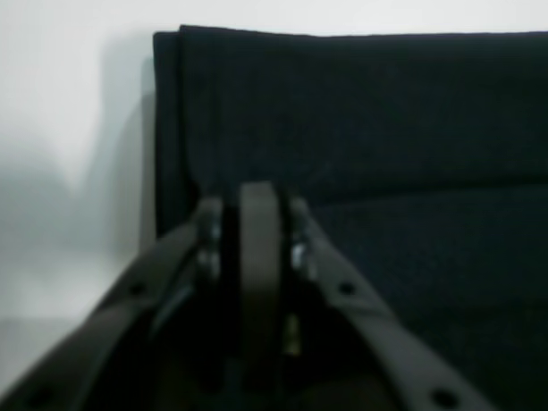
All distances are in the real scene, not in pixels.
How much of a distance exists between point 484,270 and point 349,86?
87 millimetres

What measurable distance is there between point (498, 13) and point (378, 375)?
0.178 m

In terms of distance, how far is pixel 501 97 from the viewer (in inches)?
7.95

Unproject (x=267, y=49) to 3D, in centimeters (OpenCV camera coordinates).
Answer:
(-0.3, -6.0, 19.1)

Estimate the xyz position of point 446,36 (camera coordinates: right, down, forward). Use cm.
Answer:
(6.7, -6.6, 19.7)

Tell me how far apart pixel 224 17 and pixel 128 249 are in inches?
4.01

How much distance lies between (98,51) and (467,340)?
18.2 cm

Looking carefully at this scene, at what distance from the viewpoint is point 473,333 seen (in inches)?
7.17

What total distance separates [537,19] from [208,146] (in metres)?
0.137

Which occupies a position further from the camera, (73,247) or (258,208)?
(73,247)

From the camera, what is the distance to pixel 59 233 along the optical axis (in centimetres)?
19.8

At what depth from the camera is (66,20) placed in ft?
0.643

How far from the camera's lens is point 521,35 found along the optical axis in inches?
7.77

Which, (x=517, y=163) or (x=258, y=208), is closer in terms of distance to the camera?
(x=258, y=208)

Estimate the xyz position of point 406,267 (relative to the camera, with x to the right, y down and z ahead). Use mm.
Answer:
(48, 23, 182)

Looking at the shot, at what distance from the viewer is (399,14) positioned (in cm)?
19.7

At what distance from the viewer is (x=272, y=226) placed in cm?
10.3

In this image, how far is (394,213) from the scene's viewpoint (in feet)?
0.600

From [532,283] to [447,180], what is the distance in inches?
1.93

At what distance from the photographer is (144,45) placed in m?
0.196

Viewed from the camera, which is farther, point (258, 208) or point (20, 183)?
point (20, 183)
